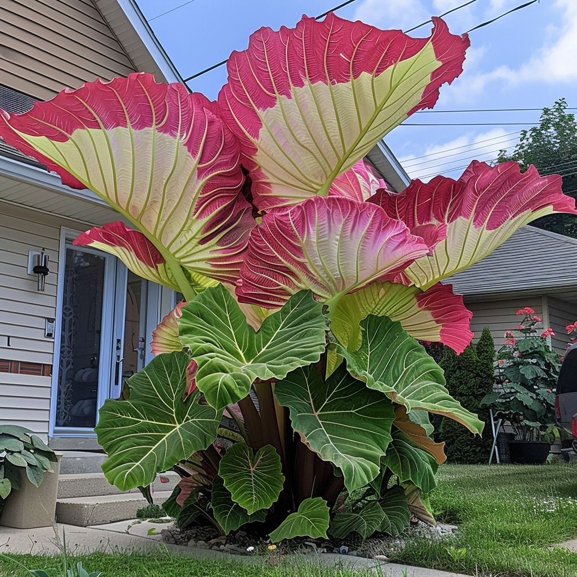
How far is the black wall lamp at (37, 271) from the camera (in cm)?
524.6
